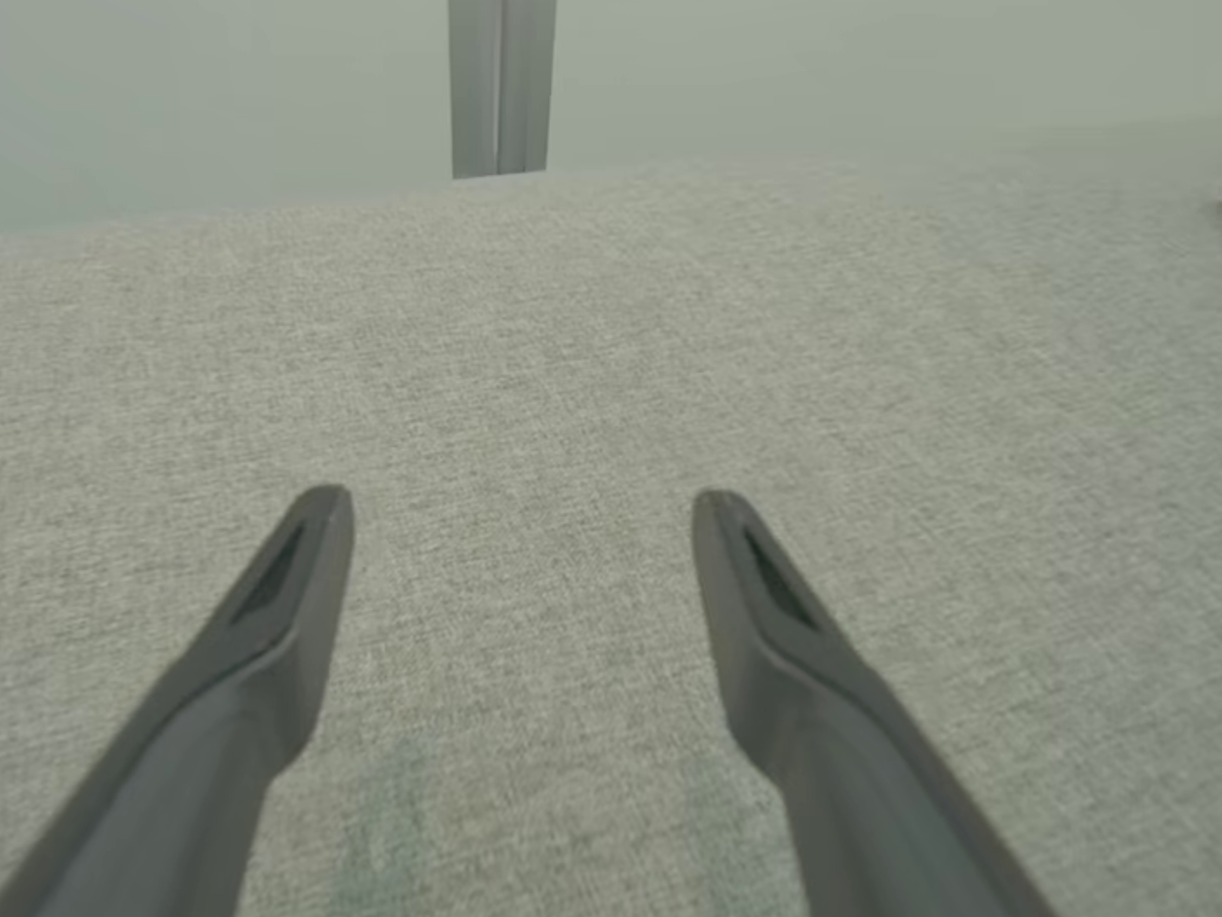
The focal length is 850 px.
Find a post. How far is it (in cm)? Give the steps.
Pixel: (520, 30)
Edge pixels: (448, 26), (553, 26)
Size in pixels = 553 - 448 = 105 px
Real size ≈ 7.5 cm
Depth = focal length · real size / size in pixels = 850 · 7.5 / 105 = 60.7 cm
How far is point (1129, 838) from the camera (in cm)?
12.6
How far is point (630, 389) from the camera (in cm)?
20.7
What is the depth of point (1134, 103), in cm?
77.1
